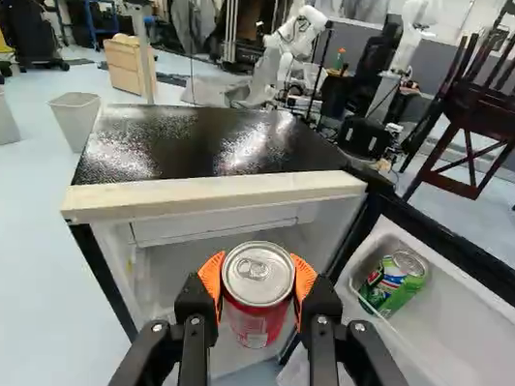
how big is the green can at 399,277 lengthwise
0.106 metres
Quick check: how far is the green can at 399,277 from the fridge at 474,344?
0.150 metres
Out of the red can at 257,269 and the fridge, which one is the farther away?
the fridge
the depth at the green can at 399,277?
0.339 metres
